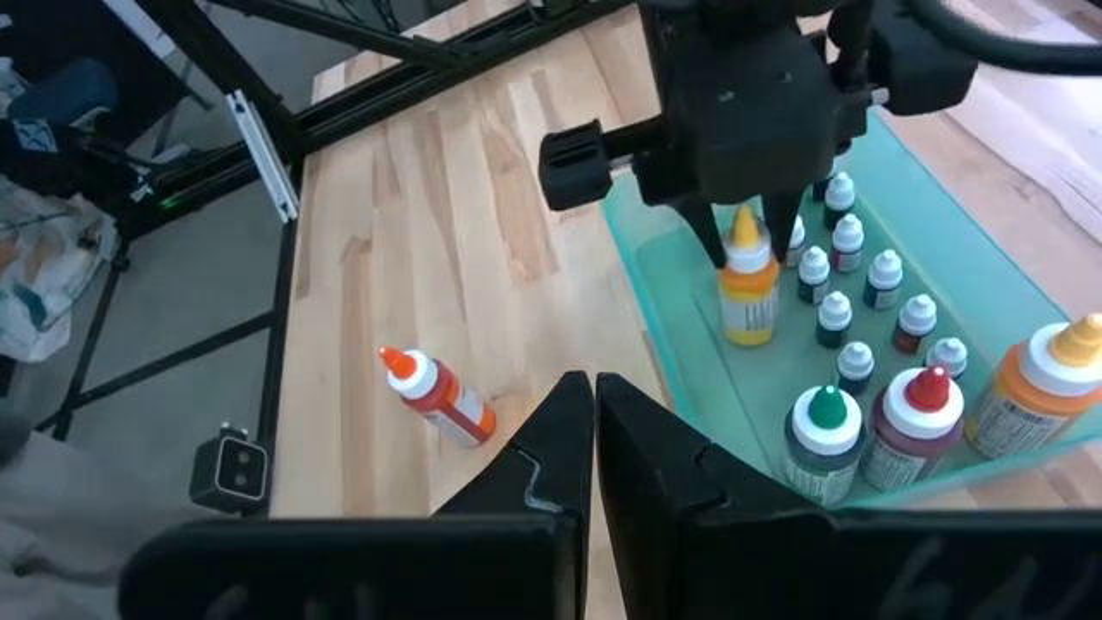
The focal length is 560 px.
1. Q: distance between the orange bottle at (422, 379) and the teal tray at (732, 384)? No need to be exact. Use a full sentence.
Measured in 3D, the distance from the orange bottle at (422, 379) to the teal tray at (732, 384) is 20 centimetres.
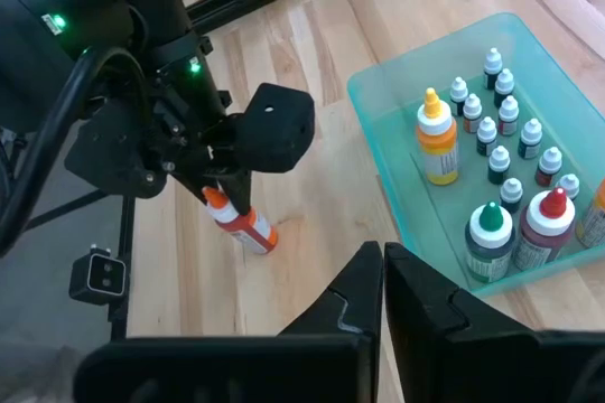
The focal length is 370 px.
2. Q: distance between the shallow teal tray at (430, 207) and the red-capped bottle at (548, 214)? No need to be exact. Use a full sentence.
Measured in 3D, the distance from the shallow teal tray at (430, 207) to the red-capped bottle at (548, 214) is 14 centimetres.
